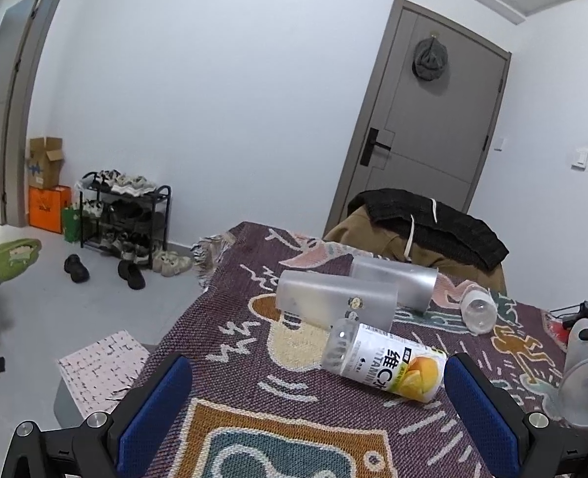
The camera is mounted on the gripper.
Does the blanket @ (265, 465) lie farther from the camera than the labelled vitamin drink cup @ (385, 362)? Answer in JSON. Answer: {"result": false}
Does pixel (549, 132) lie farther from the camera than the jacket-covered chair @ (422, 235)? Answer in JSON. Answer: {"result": true}
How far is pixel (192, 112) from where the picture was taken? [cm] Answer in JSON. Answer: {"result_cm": 168.9}
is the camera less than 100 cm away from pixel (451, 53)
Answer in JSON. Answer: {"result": false}
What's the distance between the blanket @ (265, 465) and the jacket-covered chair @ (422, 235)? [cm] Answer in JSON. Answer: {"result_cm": 76.5}
